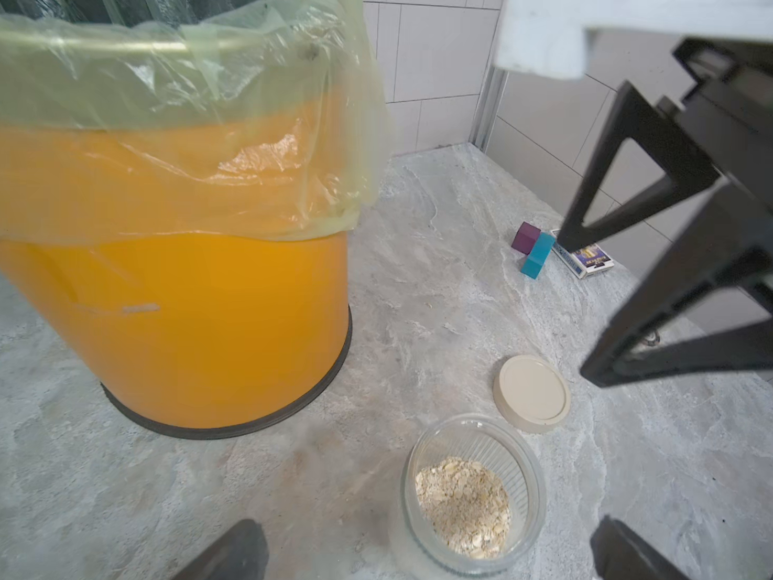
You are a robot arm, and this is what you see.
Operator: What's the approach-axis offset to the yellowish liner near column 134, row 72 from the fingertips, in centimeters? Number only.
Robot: 7.7
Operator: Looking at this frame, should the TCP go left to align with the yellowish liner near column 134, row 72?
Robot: yes
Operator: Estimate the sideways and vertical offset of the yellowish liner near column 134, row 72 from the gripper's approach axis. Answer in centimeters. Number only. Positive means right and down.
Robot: [-9.8, -10.7]
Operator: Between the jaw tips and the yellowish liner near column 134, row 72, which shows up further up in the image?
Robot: the yellowish liner near column 134, row 72
